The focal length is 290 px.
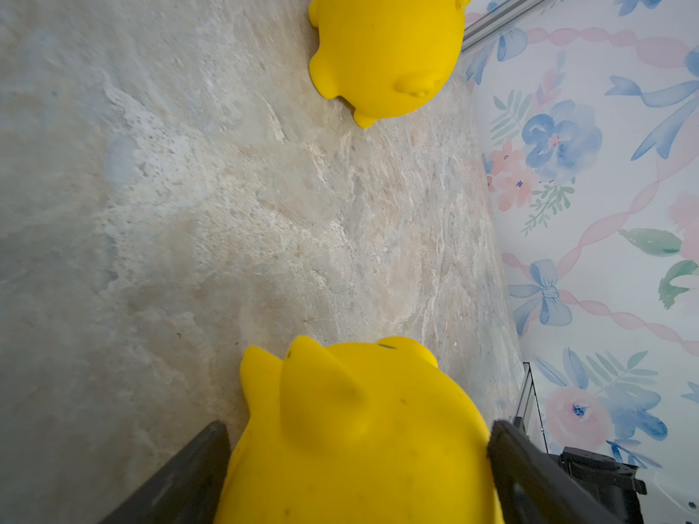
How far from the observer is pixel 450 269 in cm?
37.1

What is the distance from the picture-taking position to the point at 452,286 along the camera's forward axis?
368 millimetres

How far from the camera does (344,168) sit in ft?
0.746

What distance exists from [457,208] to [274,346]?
369 millimetres

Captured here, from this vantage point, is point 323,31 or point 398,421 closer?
point 398,421

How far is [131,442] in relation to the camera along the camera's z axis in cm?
10.3

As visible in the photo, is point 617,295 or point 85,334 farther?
point 617,295

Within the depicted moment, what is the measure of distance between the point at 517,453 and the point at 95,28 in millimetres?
198

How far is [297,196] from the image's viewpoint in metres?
0.183

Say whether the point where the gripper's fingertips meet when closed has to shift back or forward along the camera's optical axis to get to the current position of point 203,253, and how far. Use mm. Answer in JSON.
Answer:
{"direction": "forward", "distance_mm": 39}

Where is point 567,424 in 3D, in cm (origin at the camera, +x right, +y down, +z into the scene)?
(49.8, 34.6, 64.2)

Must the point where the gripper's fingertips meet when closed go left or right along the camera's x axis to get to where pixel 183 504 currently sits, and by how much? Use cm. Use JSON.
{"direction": "left", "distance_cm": 4.4}

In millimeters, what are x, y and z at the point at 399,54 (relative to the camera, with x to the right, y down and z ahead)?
(32, -120, 182)

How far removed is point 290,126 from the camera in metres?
0.190

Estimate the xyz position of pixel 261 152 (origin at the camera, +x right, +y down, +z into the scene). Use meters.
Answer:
(-0.049, -0.058, 0.169)

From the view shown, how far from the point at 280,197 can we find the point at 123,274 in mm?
86

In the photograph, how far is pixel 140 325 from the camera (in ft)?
0.364

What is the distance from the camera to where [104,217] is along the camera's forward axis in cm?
10.9

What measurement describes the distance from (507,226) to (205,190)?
2.276 feet

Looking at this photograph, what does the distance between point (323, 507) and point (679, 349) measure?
762 mm

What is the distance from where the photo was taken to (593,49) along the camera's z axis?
54.7 cm

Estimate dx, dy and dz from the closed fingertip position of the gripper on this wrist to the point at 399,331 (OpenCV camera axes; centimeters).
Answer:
(3.9, 0.4, 15.5)

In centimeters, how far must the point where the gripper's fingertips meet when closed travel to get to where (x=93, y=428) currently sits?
8.6

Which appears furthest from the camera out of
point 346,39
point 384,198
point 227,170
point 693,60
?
point 693,60

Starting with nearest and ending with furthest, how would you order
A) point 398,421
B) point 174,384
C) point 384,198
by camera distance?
point 398,421
point 174,384
point 384,198

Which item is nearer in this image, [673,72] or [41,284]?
[41,284]

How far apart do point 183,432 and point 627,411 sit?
80.9 cm
